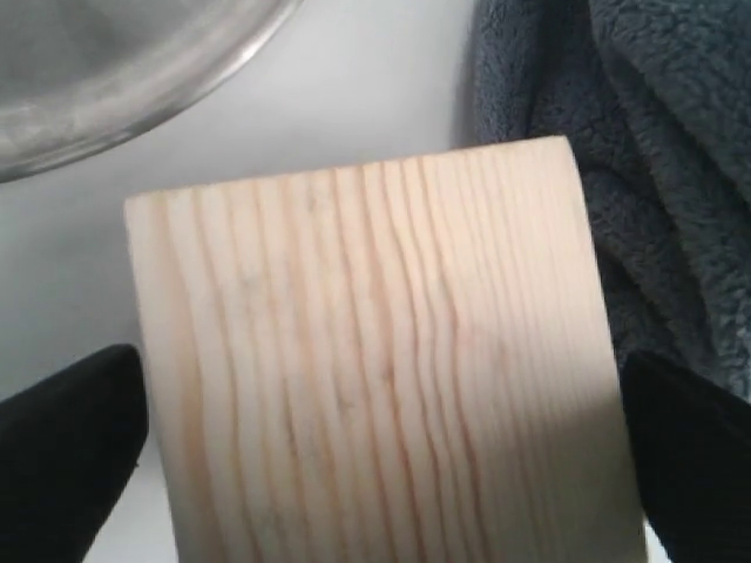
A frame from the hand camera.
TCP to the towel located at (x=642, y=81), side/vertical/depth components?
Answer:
2.6 inches right; 2.5 inches up; 2.0 inches forward.
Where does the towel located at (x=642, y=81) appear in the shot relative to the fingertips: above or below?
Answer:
Above.
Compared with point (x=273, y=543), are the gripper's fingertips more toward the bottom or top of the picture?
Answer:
Top.
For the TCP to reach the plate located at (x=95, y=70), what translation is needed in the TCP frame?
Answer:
3.1 inches left; 2.6 inches up; 2.9 inches forward.
